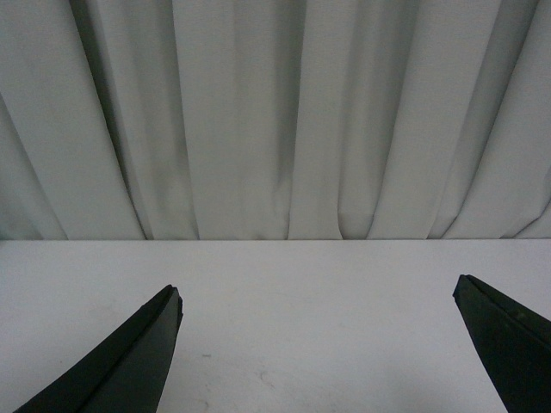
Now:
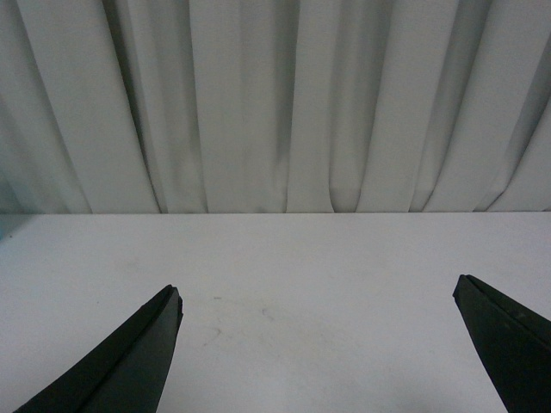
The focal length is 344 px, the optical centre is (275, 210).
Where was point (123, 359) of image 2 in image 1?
on the gripper
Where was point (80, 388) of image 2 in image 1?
on the gripper
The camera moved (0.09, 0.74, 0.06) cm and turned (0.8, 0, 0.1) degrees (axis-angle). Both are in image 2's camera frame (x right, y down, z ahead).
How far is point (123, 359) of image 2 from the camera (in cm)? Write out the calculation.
In image 1: it moves with the camera, so can't triangulate
Depth by eye ≈ 7.1 cm
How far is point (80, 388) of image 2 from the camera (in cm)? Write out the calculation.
In image 1: it moves with the camera, so can't triangulate
Depth by eye ≈ 6.2 cm
